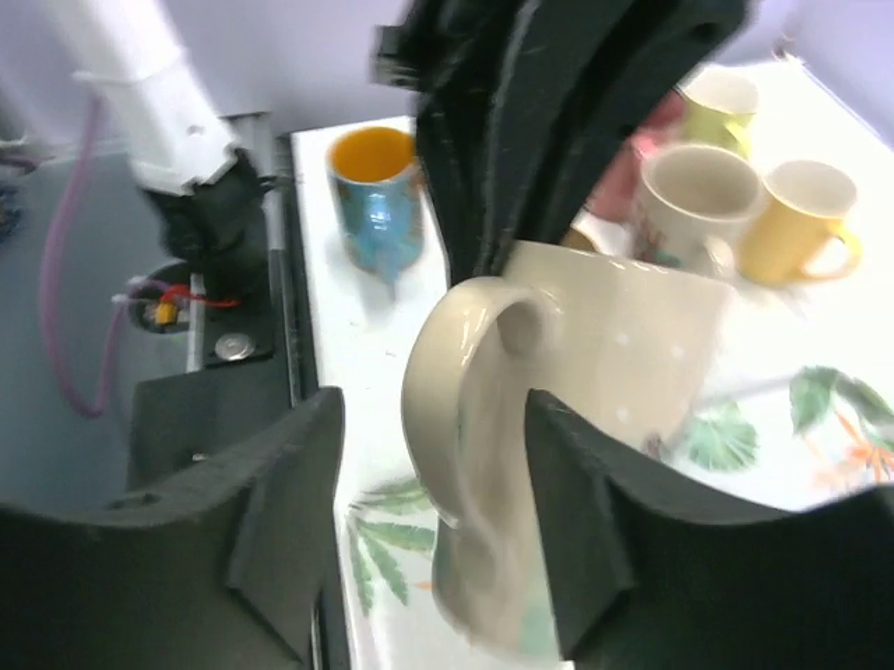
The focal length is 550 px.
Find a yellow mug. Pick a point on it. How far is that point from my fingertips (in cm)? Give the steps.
Where the fingertips would meet: pixel (433, 402), depth ≈ 14.9 cm
Yellow mug: pixel (812, 194), depth ≈ 49.6 cm
Ahead = object depth - fingertip depth = 49.6 - 14.9 = 34.7 cm
Right of the fingertips ≈ 33.9 cm
Down from the fingertips ≈ -14.5 cm
Distance = √(ahead² + right² + down²) = √(34.7² + 33.9² + (-14.5)²) = 50.6 cm
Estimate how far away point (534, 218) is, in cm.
17.0
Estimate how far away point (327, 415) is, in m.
0.129
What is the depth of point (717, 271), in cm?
40.0
